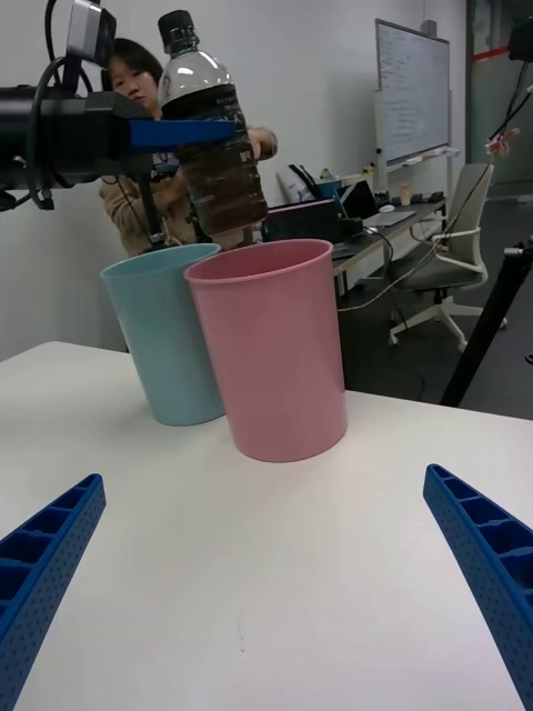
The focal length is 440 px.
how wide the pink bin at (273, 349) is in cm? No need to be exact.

14 cm

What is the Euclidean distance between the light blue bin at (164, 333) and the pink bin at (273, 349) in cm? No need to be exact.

17 cm

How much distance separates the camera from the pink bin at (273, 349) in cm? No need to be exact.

43 cm

